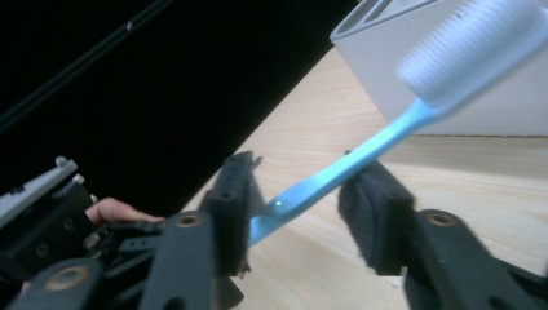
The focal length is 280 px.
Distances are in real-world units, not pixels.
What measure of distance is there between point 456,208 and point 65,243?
24.7 centimetres

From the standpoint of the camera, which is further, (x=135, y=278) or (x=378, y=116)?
(x=378, y=116)

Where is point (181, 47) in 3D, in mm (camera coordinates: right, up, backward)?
(-223, 267, -684)

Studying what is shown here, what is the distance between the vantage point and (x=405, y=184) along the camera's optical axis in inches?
8.68

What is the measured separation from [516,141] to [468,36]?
0.489 ft

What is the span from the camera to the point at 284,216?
0.289 ft

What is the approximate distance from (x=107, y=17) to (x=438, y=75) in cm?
71.7

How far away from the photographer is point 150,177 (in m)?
0.663

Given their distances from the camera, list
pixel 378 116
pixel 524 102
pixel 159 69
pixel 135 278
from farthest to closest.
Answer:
pixel 159 69, pixel 378 116, pixel 524 102, pixel 135 278

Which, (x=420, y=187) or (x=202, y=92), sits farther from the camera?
(x=202, y=92)

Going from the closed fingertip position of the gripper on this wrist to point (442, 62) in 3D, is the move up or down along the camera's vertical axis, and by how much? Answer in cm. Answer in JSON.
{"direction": "up", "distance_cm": 3.7}

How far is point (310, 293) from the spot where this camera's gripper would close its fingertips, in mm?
133

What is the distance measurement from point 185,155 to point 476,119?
622 millimetres

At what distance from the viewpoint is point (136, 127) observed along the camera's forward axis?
0.644 m

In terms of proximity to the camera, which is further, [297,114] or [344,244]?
[297,114]

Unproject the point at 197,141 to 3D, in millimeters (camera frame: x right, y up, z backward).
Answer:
(-192, 37, -713)

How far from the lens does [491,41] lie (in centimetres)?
8.0

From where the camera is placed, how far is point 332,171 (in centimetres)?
8.8

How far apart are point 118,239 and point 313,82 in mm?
427

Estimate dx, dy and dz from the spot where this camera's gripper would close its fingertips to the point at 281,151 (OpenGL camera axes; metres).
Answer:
(0.003, 0.014, -0.291)

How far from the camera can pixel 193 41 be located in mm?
696

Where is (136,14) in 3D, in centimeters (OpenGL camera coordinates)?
(-30.9, 32.0, -63.1)

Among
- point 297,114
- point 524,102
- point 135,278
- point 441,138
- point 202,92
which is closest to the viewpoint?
point 135,278

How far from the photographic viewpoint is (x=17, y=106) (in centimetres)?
54.0

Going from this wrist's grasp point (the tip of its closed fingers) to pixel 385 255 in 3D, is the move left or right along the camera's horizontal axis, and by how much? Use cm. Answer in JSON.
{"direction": "right", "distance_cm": 2.1}

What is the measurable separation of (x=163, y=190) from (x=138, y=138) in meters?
0.135

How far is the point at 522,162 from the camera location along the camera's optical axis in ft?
0.569
